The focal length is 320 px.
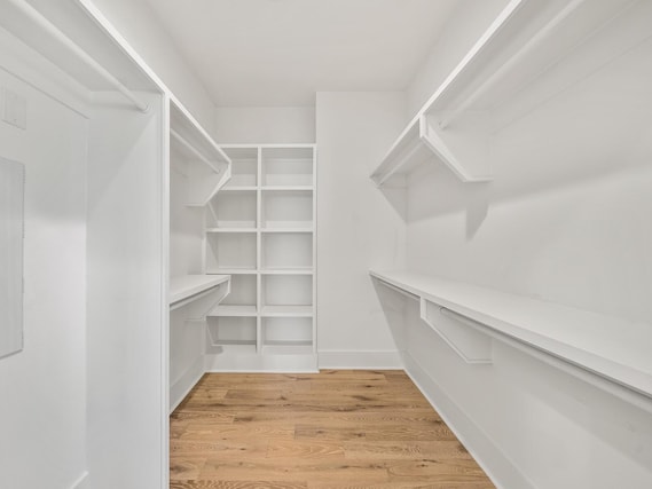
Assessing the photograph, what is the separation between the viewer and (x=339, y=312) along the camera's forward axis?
2679mm

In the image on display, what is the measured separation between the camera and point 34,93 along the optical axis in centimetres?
95

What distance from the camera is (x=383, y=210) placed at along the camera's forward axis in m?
2.69

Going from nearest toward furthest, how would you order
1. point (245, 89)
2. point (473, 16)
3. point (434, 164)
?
1. point (473, 16)
2. point (434, 164)
3. point (245, 89)

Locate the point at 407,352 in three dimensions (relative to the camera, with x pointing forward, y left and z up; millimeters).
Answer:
(2618, -646, -864)

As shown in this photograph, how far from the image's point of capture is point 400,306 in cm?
269

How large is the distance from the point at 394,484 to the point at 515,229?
1164mm

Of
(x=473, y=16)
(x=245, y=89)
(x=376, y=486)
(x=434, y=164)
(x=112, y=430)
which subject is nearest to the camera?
(x=112, y=430)

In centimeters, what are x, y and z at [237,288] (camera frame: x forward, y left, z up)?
(284, 79, -39)

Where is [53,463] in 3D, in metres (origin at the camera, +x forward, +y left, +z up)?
(1.03, 0.91, -0.73)

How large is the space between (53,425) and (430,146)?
5.76 feet

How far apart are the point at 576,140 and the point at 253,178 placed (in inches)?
92.1

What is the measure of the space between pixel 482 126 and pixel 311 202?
1.69 meters

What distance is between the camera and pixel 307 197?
288cm

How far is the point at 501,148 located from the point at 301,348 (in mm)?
2071

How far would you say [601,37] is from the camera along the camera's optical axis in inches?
34.9

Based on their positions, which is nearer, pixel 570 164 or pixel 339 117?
pixel 570 164

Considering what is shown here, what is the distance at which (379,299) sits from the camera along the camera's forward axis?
2684 mm

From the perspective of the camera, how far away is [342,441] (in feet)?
5.42

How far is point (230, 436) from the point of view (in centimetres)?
167

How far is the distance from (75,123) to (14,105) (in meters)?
0.21

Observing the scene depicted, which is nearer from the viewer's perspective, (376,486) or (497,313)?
(497,313)

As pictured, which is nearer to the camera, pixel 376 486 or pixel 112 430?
pixel 112 430
